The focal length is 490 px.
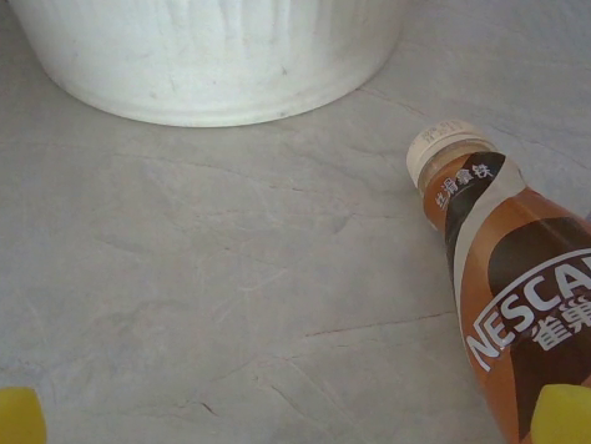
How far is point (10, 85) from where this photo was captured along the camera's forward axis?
0.841ft

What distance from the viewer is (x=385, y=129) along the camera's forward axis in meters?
0.241

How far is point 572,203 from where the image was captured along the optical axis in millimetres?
213

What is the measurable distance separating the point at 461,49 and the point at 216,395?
0.242 meters

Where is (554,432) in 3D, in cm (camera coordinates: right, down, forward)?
(4.6, 3.8, 8.8)

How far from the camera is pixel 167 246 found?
0.629 feet

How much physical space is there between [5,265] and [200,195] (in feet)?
0.262

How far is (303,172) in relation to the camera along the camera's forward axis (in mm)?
220

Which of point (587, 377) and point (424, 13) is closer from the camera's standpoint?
point (587, 377)

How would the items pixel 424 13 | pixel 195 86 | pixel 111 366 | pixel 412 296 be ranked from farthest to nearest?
pixel 424 13
pixel 195 86
pixel 412 296
pixel 111 366

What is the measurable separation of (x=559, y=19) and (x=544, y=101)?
96 mm

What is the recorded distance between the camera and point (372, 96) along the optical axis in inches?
10.17

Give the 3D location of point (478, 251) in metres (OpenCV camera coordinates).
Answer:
(0.055, 0.009, 0.148)

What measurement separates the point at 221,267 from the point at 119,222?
0.160 ft

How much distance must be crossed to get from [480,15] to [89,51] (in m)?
0.242

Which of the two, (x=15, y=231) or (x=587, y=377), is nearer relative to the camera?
(x=587, y=377)

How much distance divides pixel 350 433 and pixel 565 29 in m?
0.288

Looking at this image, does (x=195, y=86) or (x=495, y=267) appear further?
(x=195, y=86)

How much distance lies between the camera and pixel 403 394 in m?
0.157

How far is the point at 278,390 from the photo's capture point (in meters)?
0.157

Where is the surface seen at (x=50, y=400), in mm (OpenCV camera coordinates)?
(-78, 57, 152)

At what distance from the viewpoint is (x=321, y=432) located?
149mm

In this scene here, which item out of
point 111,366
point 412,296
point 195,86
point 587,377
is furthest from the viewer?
point 195,86
